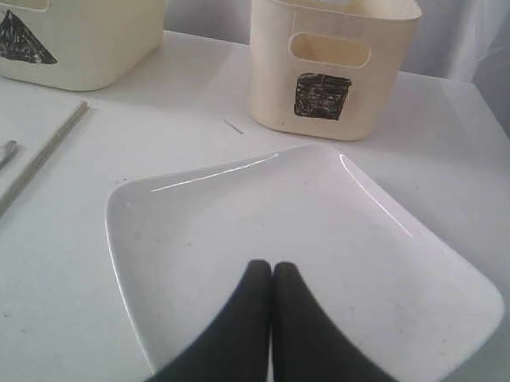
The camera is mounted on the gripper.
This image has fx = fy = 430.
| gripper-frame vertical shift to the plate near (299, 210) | down: 3.5 inches |
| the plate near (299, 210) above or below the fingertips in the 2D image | above |
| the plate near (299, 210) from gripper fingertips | 10.3 inches |
